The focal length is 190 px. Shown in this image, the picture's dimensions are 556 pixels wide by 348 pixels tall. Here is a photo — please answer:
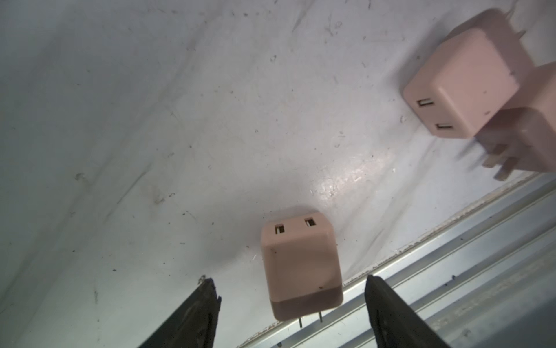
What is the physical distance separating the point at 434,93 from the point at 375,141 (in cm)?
3.5

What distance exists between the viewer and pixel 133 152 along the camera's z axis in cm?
10.4

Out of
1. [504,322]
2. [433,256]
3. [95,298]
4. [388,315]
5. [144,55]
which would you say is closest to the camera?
[388,315]

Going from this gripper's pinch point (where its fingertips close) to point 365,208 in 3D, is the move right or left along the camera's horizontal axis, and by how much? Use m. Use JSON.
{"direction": "right", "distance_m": 0.052}

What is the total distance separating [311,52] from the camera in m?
0.105

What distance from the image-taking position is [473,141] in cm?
12.8

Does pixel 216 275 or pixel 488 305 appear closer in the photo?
pixel 216 275

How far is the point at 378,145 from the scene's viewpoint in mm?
120

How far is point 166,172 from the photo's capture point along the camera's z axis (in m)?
0.108

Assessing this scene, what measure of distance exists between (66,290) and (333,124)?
0.180 m

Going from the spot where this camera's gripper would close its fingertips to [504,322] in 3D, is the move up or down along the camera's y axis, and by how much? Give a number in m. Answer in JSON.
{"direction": "down", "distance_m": 0.068}

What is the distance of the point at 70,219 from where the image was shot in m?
0.106

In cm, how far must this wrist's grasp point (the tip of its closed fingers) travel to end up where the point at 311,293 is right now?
1.9

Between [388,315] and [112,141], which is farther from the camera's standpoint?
[112,141]

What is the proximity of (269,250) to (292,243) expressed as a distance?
12 millimetres

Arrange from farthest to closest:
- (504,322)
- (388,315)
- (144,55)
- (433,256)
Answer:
1. (504,322)
2. (433,256)
3. (144,55)
4. (388,315)

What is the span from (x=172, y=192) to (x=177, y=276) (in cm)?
5.1

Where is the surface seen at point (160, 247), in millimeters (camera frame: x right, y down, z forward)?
(-74, 41, 115)

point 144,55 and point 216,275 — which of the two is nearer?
point 144,55

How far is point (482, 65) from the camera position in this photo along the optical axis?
0.312 ft

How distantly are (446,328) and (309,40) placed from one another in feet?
0.738

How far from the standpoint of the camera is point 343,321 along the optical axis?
0.469 feet

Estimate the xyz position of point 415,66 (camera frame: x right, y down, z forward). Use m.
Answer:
(0.076, -0.059, 0.114)

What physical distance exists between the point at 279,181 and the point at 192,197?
51 mm

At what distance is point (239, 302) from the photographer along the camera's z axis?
0.129 metres

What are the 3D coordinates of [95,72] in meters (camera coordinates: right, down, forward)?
(-0.092, -0.046, 0.095)

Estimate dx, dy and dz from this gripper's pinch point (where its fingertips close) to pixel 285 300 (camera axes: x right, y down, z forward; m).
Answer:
(0.000, 0.012, 0.008)
